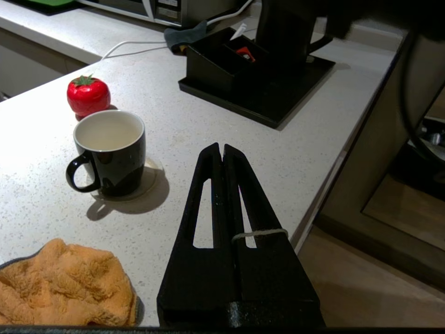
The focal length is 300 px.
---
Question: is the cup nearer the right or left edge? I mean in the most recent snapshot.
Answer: left

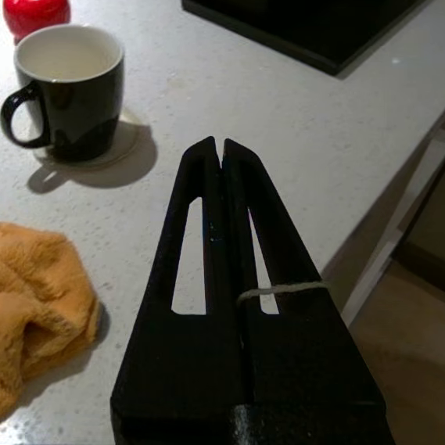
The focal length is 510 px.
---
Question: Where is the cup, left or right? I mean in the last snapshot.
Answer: left

